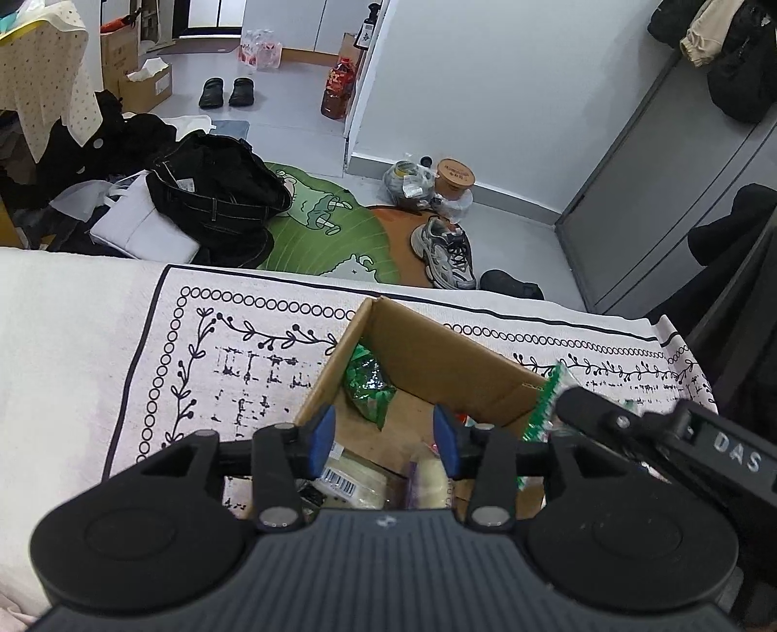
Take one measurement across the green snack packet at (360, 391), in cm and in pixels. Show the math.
Real span ~ 3.1 cm
Opposite edges: (348, 400), (384, 376)
Span in the image = sqrt((384 - 348)**2 + (400 - 376)**2) = 43 px
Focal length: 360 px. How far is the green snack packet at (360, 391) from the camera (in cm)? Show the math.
Distance from the camera = focal length * real span / span in the image = 360 * 3.1 / 43 = 26.0 cm
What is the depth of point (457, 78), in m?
0.93
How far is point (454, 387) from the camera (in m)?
0.28
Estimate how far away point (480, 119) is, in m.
1.05
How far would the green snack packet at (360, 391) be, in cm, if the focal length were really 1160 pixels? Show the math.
Distance from the camera = focal length * real span / span in the image = 1160 * 3.1 / 43 = 83.6 cm
